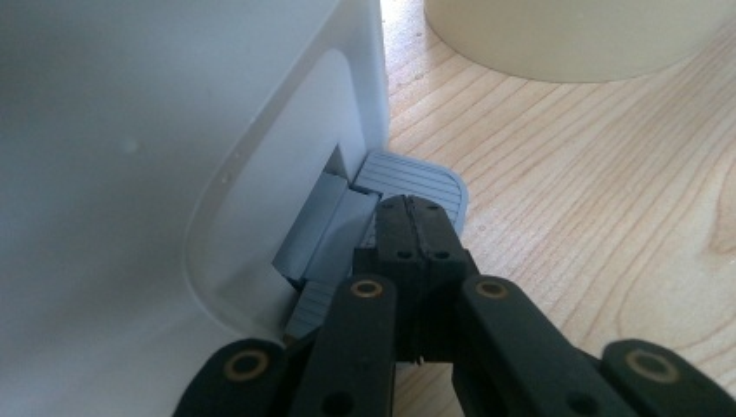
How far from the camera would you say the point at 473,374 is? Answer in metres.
About 0.068 metres from the camera.
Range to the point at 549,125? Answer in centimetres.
Its depth is about 14.2 centimetres.
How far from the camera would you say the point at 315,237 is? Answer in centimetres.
Approximately 9.8 centimetres.
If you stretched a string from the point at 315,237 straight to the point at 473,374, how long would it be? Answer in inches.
Around 2.0 inches, point to point.
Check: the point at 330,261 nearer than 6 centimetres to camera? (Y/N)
N
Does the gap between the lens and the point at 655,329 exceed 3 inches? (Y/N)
Y
